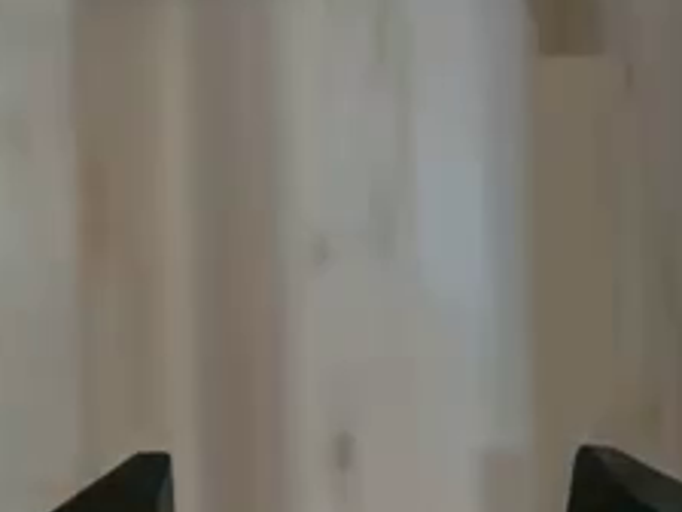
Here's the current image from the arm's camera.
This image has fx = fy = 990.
Q: Distance of the spot at pixel (56, 455) from the lens? (in inches)
A: The depth is 14.9 inches.
Q: How far is the spot at pixel (25, 489) away from the spot at pixel (239, 16)? (in inches)
A: That's roughly 8.0 inches.
Q: For the log: distance between the spot at pixel (56, 455) and the spot at pixel (16, 303)? (in inches)
A: My estimate is 2.4 inches.
Q: distance camera the spot at pixel (25, 489)
(in inches)
A: About 14.9 inches.
